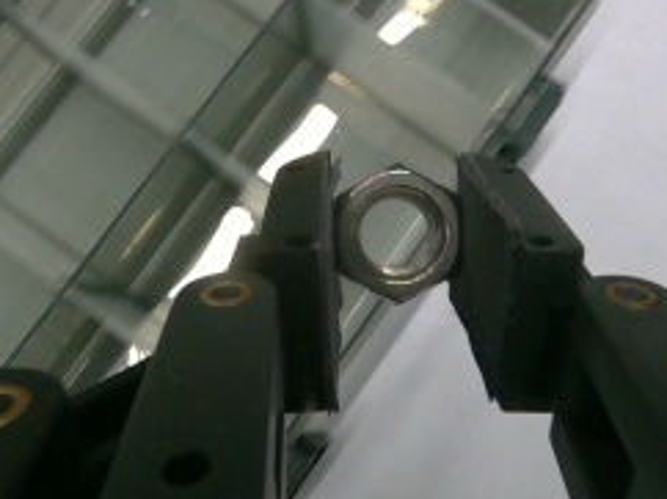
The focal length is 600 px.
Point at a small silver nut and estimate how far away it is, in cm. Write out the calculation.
Pixel: (398, 282)
Endpoints: (338, 204), (454, 262)
Span in pixels = sqrt((454 - 338)^2 + (262 - 204)^2) = 130 px
Physical span: about 2.1 cm
Distance = focal length * physical span / span in pixels = 600 * 2.1 / 130 = 9.7 cm
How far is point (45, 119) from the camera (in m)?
0.188
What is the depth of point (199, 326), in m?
0.072
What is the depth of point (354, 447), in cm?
18.0
